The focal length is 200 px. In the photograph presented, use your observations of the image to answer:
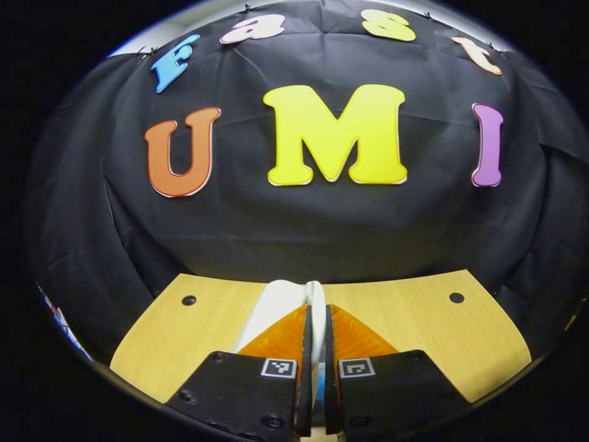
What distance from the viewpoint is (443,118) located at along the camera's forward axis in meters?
0.344

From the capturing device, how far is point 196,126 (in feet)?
1.500

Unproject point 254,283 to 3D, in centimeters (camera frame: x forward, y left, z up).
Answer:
(60.8, 13.5, -23.2)

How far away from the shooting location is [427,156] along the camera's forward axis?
39.4 centimetres

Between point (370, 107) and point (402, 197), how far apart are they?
0.899ft

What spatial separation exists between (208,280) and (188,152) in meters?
0.478

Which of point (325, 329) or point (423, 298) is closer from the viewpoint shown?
point (325, 329)

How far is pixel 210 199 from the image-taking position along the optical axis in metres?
0.524

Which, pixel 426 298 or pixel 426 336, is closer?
pixel 426 336

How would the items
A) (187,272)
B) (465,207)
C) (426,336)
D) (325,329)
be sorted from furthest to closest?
(187,272)
(465,207)
(426,336)
(325,329)

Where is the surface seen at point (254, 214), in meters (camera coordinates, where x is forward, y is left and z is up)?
(0.519, 0.108, 0.020)

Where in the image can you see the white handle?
(315, 294)

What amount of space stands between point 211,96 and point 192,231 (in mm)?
464

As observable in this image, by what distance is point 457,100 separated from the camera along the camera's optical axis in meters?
0.309

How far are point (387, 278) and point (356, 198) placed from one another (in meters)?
0.327

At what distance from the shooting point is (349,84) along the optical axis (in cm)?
36.1

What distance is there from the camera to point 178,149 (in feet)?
1.593

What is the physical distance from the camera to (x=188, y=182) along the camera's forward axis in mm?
514
